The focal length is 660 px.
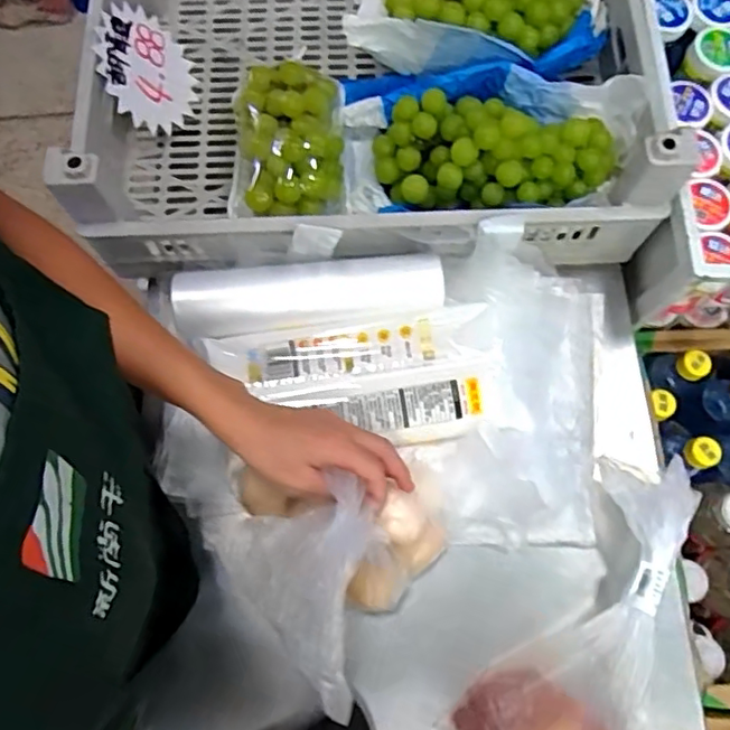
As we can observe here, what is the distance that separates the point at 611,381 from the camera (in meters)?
0.663

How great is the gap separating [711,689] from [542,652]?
0.180m

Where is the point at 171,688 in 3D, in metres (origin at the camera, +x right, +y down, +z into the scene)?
(-0.178, 0.297, 0.604)

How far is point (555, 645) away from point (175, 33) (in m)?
0.779

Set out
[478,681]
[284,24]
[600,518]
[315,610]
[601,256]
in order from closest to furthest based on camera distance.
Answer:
1. [315,610]
2. [478,681]
3. [600,518]
4. [601,256]
5. [284,24]

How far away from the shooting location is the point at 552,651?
567 millimetres

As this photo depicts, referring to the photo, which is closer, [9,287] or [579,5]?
[9,287]

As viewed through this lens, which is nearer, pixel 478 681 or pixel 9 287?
pixel 9 287

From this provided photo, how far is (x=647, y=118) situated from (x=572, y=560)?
435 millimetres

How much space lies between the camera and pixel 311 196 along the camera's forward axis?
64.2 cm

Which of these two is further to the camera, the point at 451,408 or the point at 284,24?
the point at 284,24

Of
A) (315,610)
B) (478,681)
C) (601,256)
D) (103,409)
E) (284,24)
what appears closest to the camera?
(103,409)

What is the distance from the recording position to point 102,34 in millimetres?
664

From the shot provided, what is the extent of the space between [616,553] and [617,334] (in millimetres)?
219

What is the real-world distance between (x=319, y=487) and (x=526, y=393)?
0.244 meters

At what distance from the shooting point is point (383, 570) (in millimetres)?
538

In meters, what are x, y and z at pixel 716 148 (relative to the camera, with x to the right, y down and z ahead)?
(0.349, -0.215, 0.652)

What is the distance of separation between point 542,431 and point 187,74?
55.8 cm

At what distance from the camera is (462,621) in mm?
608

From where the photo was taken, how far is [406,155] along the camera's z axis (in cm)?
66.2

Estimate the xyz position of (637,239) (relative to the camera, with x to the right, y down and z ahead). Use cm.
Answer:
(27.2, -12.6, 65.5)

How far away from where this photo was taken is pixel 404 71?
2.347ft

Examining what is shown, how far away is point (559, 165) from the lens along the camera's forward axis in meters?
0.626
